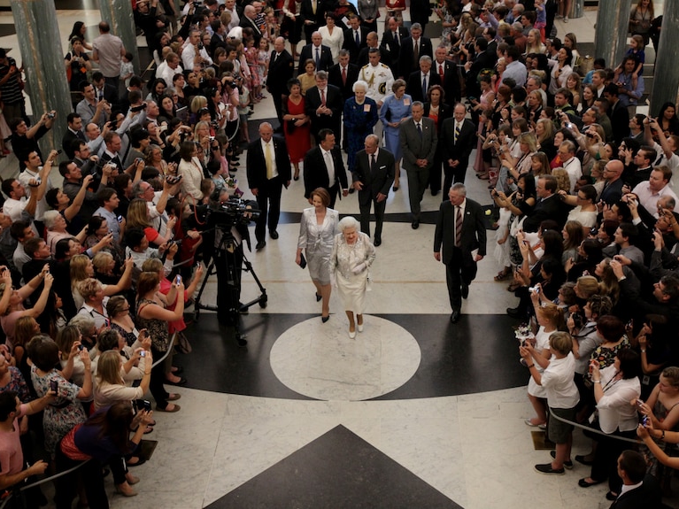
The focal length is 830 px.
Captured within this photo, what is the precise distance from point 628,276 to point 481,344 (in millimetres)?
2089

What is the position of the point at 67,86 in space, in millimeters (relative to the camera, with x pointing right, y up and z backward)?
(-4041, 2501, -12341)

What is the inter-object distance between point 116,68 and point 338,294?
283 inches

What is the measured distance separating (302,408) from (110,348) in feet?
6.88

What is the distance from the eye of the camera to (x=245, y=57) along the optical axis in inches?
590

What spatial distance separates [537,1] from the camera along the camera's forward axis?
1594 centimetres

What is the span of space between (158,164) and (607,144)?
5.05 metres

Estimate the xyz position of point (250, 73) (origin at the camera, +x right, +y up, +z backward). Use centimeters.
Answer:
(-165, 338, -1546)

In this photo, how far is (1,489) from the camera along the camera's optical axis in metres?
5.86

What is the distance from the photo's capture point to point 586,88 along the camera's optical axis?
10526mm

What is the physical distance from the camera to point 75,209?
8.63m

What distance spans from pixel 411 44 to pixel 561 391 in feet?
28.9

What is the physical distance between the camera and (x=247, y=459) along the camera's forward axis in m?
7.21

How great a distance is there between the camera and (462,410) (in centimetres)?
770

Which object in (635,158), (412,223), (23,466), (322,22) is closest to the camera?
(23,466)

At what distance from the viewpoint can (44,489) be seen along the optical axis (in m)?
6.93

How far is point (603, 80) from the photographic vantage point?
10.8 m

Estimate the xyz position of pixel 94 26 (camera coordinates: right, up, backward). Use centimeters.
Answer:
(-620, 577, -2097)

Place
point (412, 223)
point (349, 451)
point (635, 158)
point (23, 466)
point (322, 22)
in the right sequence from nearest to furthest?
point (23, 466) → point (349, 451) → point (635, 158) → point (412, 223) → point (322, 22)

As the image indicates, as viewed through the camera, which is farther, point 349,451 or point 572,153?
point 572,153

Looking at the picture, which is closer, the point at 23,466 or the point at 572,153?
the point at 23,466

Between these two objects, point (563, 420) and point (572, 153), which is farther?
point (572, 153)

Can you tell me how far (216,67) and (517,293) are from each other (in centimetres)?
698
